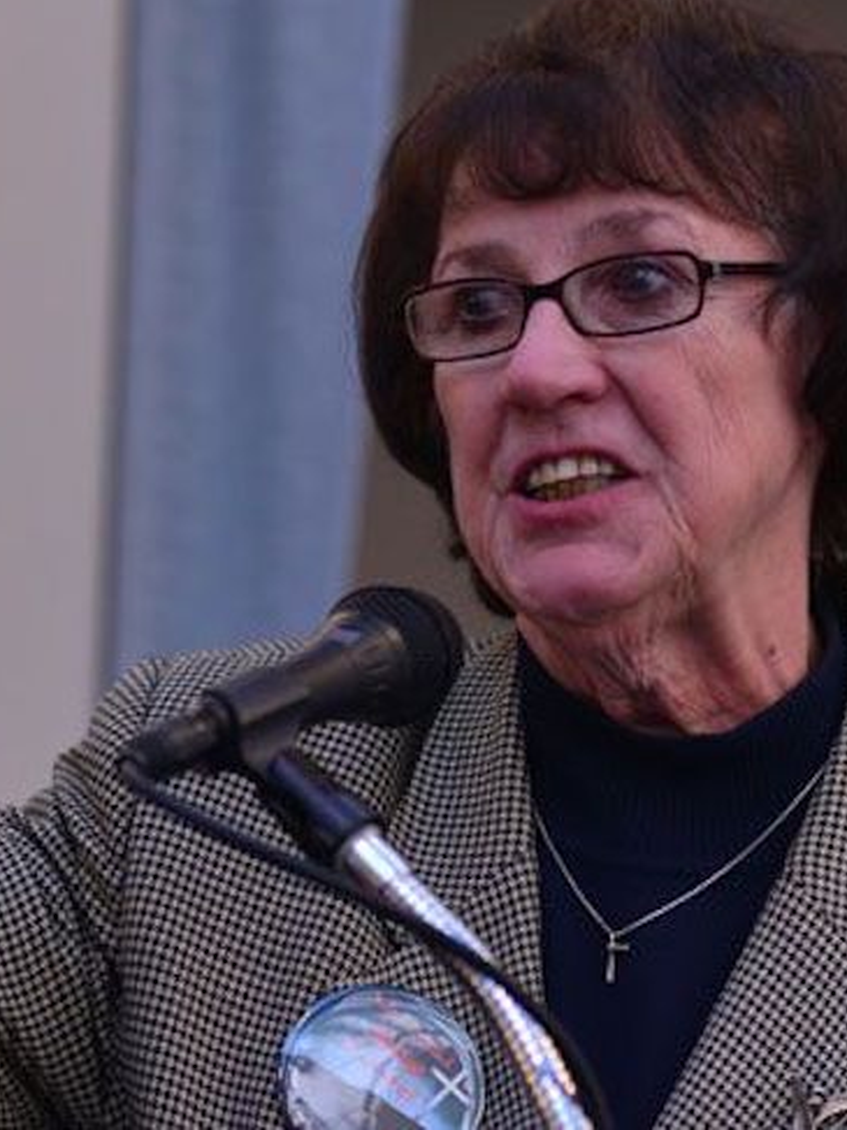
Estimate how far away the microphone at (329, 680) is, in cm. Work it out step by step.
Opposite edges: (132, 740), (463, 662)
Actual span across the line of sight ≈ 16.0 cm
Apparent span = √((463 - 132)² + (740 - 662)²) = 340 px
Focal length ≈ 8380 px
Distance from the camera = focal length × actual span / apparent span = 8380 × 16.0 / 340 = 394.4 cm
